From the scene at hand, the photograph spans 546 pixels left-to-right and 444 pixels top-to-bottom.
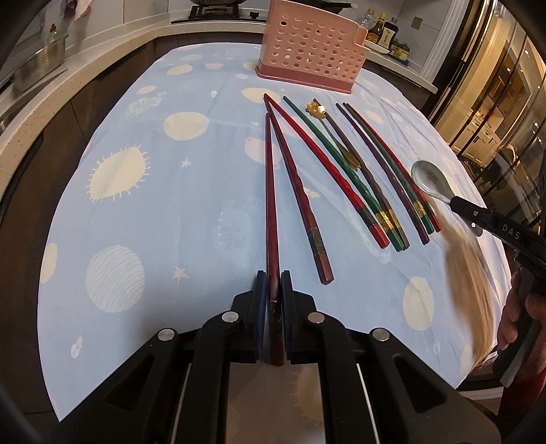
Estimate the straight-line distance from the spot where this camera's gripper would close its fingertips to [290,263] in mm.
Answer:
14

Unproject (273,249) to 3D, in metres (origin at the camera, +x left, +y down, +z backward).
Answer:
(0.000, 0.018, -0.135)

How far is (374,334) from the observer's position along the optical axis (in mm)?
60

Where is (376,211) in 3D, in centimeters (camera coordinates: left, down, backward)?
(-9.2, -0.9, -17.1)

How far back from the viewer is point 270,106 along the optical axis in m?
0.231

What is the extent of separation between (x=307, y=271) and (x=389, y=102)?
458 mm

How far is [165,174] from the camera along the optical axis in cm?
15.2

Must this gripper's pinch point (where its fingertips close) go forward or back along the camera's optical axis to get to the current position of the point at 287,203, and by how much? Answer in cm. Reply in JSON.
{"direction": "forward", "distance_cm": 2.9}

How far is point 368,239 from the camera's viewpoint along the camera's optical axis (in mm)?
157

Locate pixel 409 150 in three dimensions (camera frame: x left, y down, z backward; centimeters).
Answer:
(-20.9, -11.0, -26.1)

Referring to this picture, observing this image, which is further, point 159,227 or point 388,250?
point 388,250

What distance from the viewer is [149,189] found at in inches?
5.62

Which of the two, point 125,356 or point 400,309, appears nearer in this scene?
point 125,356

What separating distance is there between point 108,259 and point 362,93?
0.479 meters

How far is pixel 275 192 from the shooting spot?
0.163 metres

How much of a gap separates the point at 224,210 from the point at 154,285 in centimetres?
7.0

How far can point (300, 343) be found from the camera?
0.207 feet

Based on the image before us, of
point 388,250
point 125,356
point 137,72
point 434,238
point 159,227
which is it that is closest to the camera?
point 125,356

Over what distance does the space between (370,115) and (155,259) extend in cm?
35.5

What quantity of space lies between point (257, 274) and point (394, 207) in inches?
5.95

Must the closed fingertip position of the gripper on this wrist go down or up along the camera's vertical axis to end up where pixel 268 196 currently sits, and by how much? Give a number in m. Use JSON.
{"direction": "up", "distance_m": 0.053}

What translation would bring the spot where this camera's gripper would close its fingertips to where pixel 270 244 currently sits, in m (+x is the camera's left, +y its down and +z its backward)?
(0.002, -0.020, -0.007)

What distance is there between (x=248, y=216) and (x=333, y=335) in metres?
0.102

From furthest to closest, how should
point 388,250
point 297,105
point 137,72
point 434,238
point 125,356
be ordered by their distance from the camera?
1. point 137,72
2. point 297,105
3. point 434,238
4. point 388,250
5. point 125,356

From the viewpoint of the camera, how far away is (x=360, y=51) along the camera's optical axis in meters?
0.250

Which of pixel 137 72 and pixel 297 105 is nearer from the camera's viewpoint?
pixel 297 105

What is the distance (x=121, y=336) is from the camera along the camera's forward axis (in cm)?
8.7
